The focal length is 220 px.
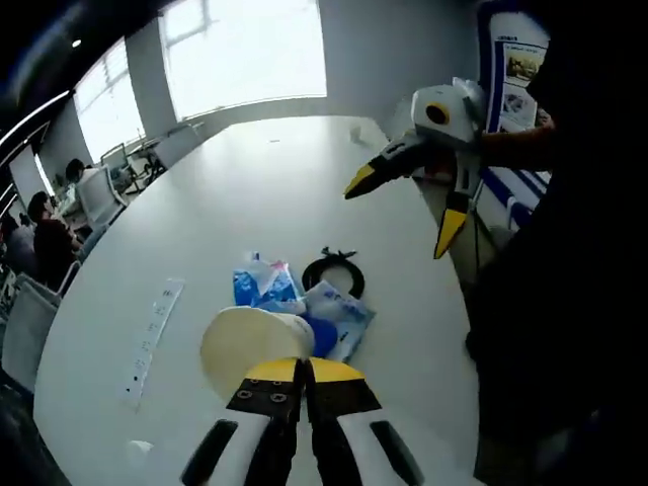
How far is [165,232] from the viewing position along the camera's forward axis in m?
0.561

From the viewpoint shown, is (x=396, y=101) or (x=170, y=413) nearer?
(x=170, y=413)

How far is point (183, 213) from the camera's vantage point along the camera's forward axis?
613mm

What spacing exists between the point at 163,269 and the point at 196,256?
0.360 ft

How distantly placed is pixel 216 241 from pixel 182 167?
786 millimetres

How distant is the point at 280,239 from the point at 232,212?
20.5 cm

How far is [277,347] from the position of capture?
10.9 cm

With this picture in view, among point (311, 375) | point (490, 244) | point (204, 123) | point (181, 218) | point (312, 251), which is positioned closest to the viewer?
point (311, 375)

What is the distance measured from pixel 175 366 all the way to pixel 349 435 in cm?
39.5

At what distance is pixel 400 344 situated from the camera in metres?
0.301

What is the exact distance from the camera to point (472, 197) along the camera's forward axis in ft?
0.548

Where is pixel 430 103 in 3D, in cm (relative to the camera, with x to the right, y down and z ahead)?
(12.1, -15.9, 15.8)

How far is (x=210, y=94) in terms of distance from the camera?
1850 millimetres

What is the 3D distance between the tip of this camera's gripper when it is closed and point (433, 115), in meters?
0.239

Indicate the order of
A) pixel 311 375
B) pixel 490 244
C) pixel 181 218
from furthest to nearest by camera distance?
pixel 490 244
pixel 181 218
pixel 311 375

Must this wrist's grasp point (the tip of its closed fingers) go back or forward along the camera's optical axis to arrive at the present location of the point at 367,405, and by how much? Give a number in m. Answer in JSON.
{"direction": "back", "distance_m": 0.061}

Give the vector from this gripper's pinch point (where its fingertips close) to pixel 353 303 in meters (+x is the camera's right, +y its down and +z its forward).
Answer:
(0.063, 0.024, 0.203)

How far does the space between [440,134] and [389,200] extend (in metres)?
0.373

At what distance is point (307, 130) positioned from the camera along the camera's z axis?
1.039 metres

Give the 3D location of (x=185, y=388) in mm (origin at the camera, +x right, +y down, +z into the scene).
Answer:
(-224, 229, 270)

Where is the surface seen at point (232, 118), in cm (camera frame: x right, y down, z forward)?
(-98.9, -163.6, 205.2)

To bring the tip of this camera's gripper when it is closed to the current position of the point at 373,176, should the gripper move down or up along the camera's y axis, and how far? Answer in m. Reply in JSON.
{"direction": "up", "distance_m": 0.143}

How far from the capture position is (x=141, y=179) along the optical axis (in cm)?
186.3

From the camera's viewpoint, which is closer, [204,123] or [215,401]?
[215,401]

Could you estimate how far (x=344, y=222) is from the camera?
49.6cm

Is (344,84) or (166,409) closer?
(166,409)

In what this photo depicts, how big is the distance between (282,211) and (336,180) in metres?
0.204
